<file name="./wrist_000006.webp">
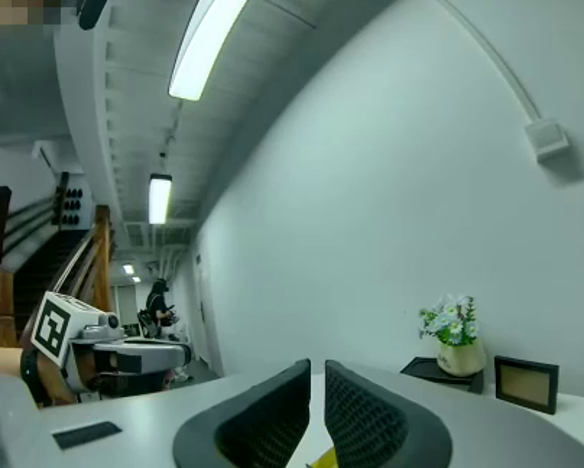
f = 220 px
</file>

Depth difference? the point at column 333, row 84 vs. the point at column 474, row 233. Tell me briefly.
Around 0.47 m, I think.
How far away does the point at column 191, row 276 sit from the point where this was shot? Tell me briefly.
It's about 3.83 m away.
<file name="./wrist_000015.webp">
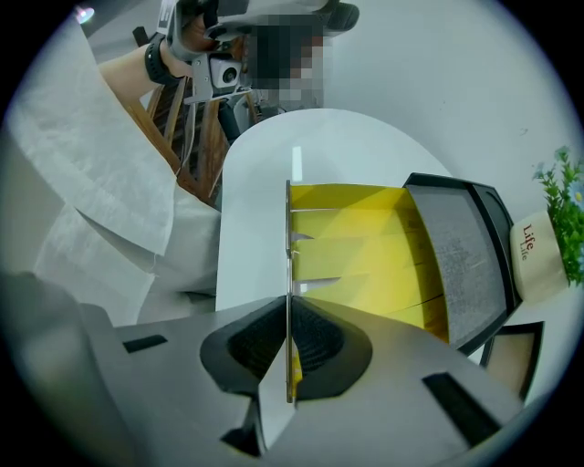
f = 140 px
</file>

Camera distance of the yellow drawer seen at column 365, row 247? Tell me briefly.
Depth: 0.15 m.
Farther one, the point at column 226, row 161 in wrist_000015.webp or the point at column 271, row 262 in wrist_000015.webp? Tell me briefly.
The point at column 226, row 161 in wrist_000015.webp sits farther back.
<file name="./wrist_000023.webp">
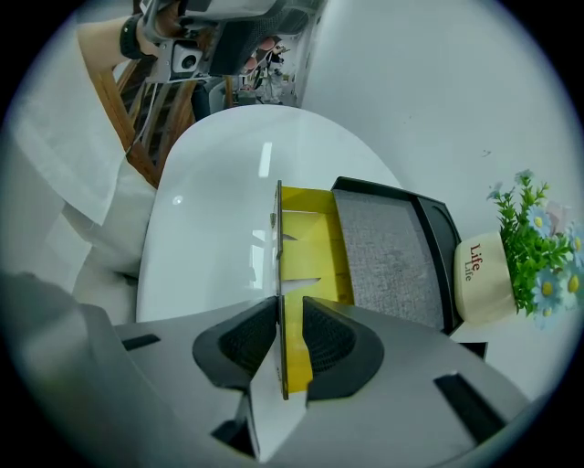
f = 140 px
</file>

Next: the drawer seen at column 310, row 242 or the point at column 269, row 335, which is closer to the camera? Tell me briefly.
It's the point at column 269, row 335.
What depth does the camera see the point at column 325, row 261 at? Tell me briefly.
Roughly 0.17 m.
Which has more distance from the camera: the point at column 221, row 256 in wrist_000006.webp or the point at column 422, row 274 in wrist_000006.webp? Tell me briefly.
The point at column 221, row 256 in wrist_000006.webp, it's more distant.
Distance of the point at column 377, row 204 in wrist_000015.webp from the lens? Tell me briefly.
That's 0.16 m.
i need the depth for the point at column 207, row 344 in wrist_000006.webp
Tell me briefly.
About 3.20 m from the camera.
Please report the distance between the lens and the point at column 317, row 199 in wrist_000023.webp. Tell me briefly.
The point at column 317, row 199 in wrist_000023.webp sits about 0.17 m away.
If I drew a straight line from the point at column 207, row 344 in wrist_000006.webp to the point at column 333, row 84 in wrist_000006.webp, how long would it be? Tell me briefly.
Around 3.70 m.
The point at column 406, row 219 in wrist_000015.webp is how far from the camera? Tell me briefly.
I'd estimate 0.16 m.
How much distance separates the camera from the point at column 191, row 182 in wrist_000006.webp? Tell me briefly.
Depth: 2.71 m.
